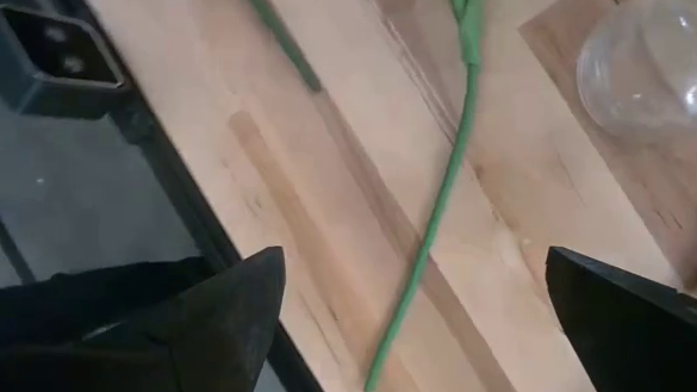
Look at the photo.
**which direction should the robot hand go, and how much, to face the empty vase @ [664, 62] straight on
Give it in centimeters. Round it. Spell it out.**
Ten centimetres to the right, five centimetres up.

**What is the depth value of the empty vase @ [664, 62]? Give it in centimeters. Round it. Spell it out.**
Sixteen centimetres.

